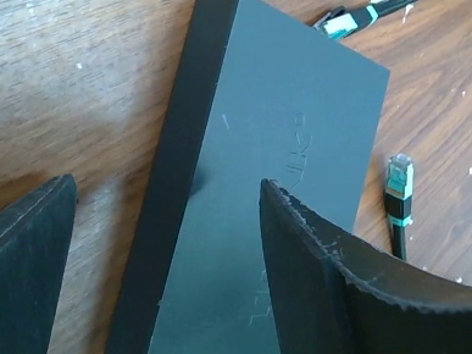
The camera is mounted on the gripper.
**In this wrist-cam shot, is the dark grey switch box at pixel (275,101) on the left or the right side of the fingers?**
right

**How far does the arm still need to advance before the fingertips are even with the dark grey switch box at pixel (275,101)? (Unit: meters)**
0.040

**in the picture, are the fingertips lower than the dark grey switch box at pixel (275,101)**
yes

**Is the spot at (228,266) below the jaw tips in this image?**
yes

